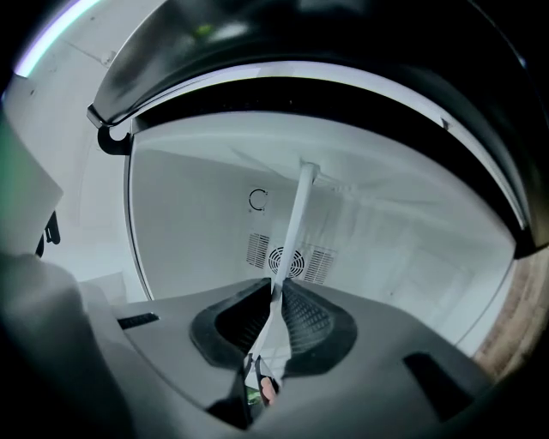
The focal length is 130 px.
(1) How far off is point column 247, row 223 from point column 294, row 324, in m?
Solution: Roughly 0.224 m.
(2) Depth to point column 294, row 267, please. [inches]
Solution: Point column 294, row 267 sits about 10.7 in away.
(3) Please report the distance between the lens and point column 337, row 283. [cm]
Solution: It's roughly 25.5 cm from the lens.
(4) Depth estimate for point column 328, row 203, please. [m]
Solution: Somewhere near 0.235 m.
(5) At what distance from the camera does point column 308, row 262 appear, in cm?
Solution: Looks like 26.5 cm.
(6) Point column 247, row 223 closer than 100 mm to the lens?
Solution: no
